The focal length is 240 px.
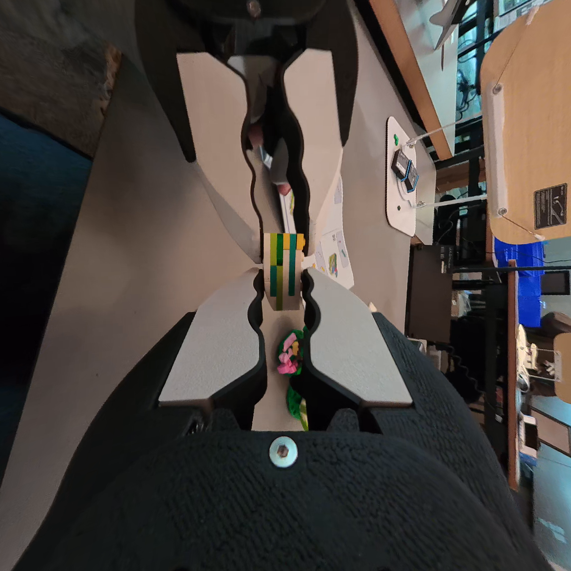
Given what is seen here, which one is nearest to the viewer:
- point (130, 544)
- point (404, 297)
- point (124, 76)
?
point (130, 544)

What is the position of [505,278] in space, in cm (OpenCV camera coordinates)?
(139.9, -4.6, 152.6)

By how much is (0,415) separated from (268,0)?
1.244 ft

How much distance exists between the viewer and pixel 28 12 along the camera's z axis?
0.147 m

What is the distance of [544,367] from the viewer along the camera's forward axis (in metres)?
1.410

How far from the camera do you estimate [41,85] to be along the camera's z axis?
65.0 centimetres

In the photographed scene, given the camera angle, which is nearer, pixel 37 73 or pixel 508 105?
pixel 508 105

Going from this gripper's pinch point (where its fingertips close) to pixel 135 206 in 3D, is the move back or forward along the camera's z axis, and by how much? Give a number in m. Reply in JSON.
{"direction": "forward", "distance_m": 0.028}

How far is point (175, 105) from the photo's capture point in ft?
0.329

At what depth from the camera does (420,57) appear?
1.586 ft

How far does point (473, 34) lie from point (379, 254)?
3611 mm

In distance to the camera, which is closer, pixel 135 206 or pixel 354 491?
pixel 354 491

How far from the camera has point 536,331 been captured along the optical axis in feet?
5.585

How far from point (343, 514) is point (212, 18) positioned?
0.162 m

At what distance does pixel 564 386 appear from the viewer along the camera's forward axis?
1181 millimetres

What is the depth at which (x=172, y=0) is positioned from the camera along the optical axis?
93mm

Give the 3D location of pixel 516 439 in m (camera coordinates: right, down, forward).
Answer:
(1.197, 0.799, 1.242)

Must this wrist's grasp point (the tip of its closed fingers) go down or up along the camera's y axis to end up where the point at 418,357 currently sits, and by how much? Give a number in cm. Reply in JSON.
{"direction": "down", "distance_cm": 3.1}

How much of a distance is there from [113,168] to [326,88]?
0.479 feet

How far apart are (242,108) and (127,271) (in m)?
0.130

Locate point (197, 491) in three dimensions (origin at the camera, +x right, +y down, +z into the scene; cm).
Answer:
(-1.6, 3.8, 4.4)

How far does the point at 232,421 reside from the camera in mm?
58

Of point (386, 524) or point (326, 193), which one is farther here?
point (326, 193)

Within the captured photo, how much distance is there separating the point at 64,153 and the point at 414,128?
0.704 metres

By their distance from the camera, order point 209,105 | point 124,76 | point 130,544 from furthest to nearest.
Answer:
1. point 124,76
2. point 209,105
3. point 130,544

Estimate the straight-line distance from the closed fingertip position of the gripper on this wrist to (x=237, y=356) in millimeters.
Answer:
77

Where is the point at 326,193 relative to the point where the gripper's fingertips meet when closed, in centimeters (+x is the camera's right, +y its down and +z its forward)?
(2.1, -3.8, -2.5)
